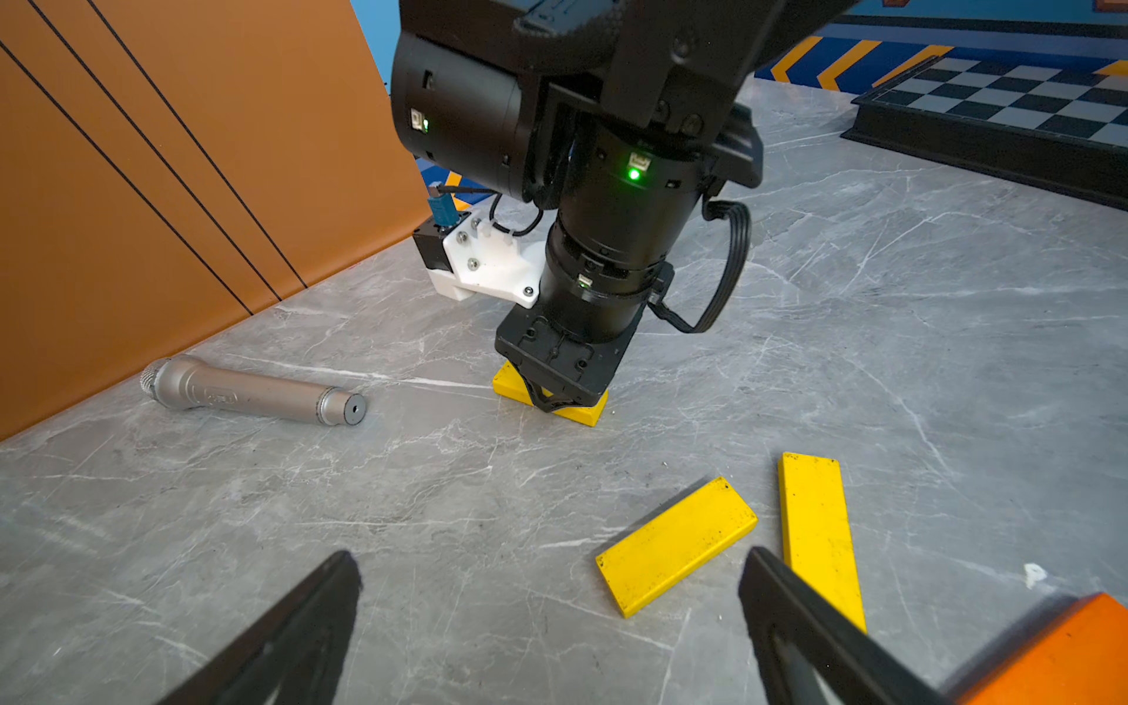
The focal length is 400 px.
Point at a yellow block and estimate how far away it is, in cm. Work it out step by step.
Pixel: (711, 520)
Edges: (610, 589), (740, 497)
Span in pixels = sqrt((740 - 610)^2 + (589 - 497)^2) = 159 px
Real span ≈ 9.0 cm
Distance = focal length * real span / span in pixels = 400 * 9.0 / 159 = 22.6 cm
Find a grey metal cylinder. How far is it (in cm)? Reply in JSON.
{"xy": [182, 380], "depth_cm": 36.5}
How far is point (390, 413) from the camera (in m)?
0.34
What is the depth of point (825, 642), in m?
0.07
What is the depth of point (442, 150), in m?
0.16
